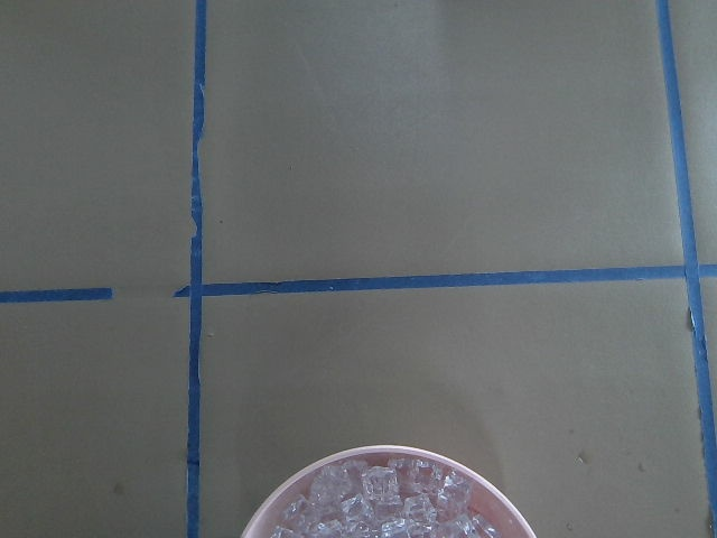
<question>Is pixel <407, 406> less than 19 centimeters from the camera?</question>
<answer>No</answer>
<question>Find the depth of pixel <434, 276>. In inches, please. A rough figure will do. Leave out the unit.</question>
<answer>17</answer>
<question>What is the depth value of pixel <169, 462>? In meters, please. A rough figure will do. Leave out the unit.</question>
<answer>0.42</answer>
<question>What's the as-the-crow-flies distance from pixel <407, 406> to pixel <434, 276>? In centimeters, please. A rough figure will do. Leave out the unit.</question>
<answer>11</answer>
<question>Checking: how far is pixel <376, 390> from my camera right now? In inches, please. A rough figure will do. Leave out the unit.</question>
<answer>16</answer>
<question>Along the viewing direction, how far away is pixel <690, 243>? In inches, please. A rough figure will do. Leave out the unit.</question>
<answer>16</answer>
